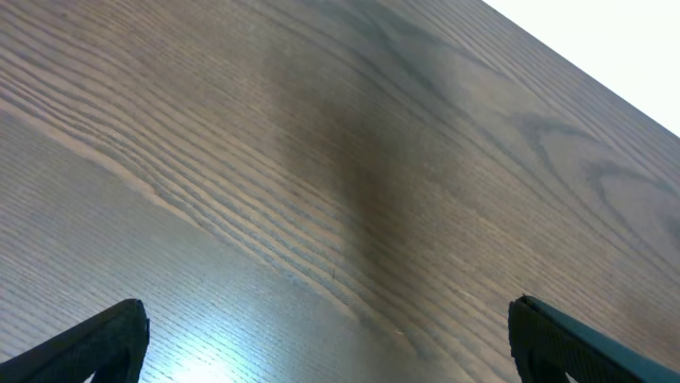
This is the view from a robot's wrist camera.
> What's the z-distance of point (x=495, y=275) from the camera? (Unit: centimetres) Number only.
32.9
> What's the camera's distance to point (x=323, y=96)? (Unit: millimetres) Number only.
322
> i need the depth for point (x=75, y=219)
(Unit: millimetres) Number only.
267
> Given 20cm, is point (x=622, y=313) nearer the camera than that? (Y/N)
N.
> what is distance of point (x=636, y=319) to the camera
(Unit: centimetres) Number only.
35.3
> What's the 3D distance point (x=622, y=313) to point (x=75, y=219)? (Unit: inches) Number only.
20.2
